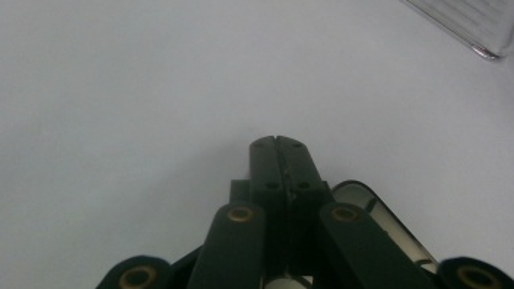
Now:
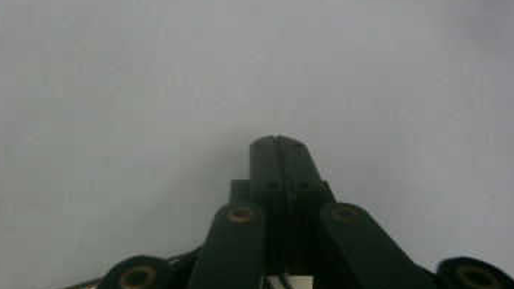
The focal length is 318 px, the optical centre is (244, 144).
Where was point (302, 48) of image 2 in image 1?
[480, 226]
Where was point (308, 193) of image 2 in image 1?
on the gripper
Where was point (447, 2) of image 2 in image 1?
out of view
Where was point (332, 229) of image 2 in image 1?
on the gripper
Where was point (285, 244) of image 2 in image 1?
on the gripper
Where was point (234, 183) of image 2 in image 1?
on the gripper
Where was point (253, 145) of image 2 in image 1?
on the gripper
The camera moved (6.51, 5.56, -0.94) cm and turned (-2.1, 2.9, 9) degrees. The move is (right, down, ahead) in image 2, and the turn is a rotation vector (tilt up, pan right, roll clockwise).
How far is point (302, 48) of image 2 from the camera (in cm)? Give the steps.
Match in image 1: (480, 226)
Lens distortion: small
Without the rotation = (480, 226) rotated by (2.1, -2.9, -9) degrees = (463, 176)
Disparity in x = 463 - 302 = 161 px
Pixels from centre = 463 - 244 = 219 px
Depth = (focal length * move right - pixels from centre * move ahead) / disparity = (318 * 6.51 - 219 * (-0.94)) / 161 = (2070.18 - (-205.86)) / 161 = 2276.04 / 161 = 14.1 cm
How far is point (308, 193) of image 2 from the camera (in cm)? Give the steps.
Match in image 1: it moves with the camera, so can't triangulate
Depth: about 7.4 cm
